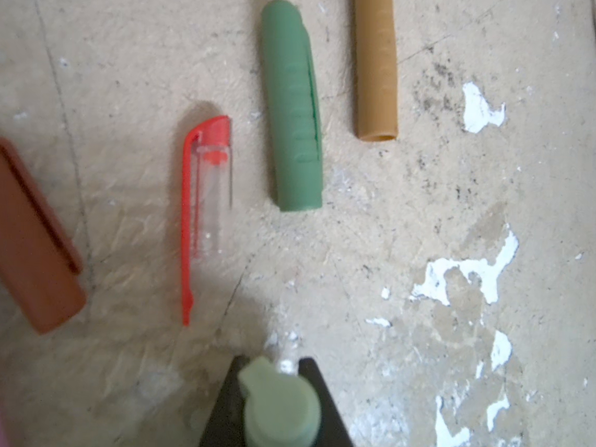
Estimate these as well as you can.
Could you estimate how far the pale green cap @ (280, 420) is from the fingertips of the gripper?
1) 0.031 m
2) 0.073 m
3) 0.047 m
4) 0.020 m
1
